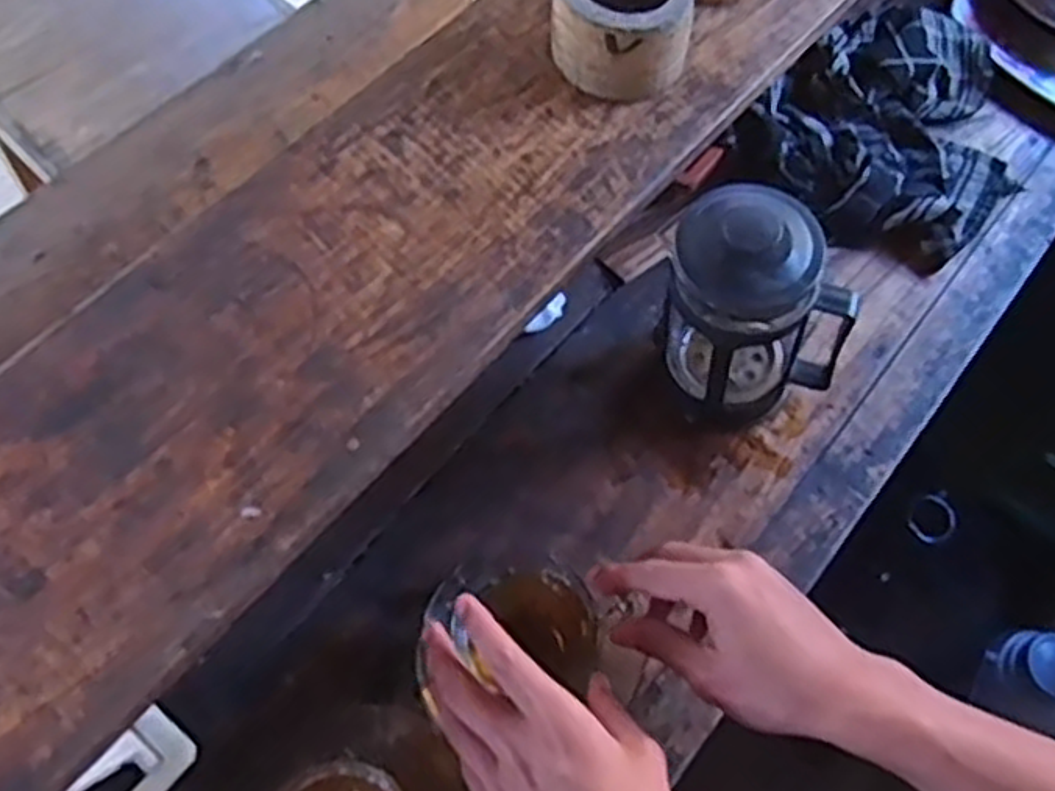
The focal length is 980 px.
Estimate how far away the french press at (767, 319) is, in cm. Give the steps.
Edge pixels: (743, 184), (743, 428)
Physical size ≈ 15.7 cm
Size in the image = 428 - 184 = 244 px
Depth = focal length × physical size / size in the image = 980 × 15.7 / 244 = 63.1 cm
